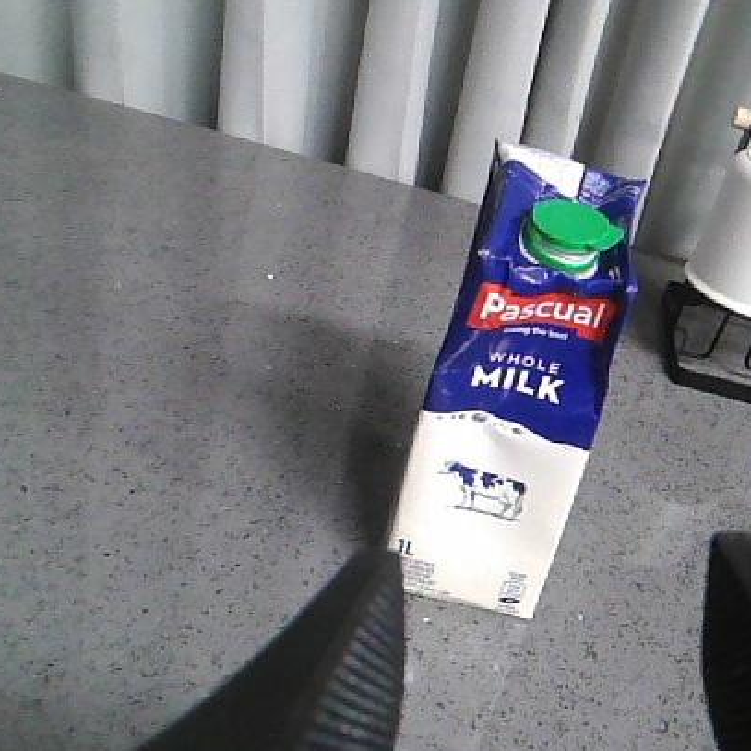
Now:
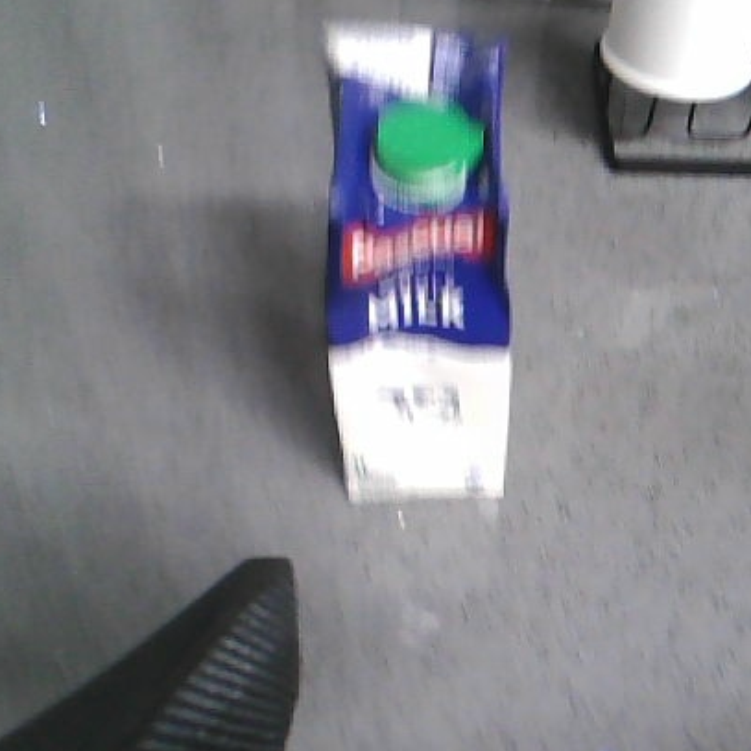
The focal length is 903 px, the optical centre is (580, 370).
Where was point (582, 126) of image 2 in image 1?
[647, 341]
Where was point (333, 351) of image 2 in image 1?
[425, 414]
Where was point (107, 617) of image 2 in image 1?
[104, 646]
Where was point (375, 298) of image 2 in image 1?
[482, 368]
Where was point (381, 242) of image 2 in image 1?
[509, 307]
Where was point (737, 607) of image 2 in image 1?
out of view
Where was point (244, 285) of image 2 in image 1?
[319, 390]
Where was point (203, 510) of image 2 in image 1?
[229, 569]
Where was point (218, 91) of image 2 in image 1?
[334, 243]
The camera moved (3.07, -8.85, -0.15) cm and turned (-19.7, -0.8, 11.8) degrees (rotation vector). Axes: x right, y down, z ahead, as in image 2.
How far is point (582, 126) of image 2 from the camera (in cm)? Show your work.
Match in image 1: (647, 341)
Lens distortion: small
Corrected for the turn = (647, 341) rotated by (19.7, 0.8, -11.8) degrees = (624, 0)
Parallax in y = 0 - 126 = -126 px
Pixels from centre = 0 - 370 = -370 px
Depth = (focal length · move down - pixels from centre · move ahead) / parallax = (903 · (-8.85) - (-370) · (-0.15)) / (-126) = (-7991.55 - 55.5) / (-126) = -8047.05 / (-126) = 63.9 cm
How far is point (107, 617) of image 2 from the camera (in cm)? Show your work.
Match in image 1: (104, 646)
Lens distortion: small
Corrected for the turn = (104, 646) rotated by (19.7, 0.8, -11.8) degrees = (178, 412)
Parallax in y = 412 - 617 = -205 px
Pixels from centre = 412 - 370 = 42 px
Depth = (focal length · move down - pixels from centre · move ahead) / parallax = (903 · (-8.85) - 42 · (-0.15)) / (-205) = (-7991.55 - (-6.3)) / (-205) = -7985.25 / (-205) = 39.0 cm
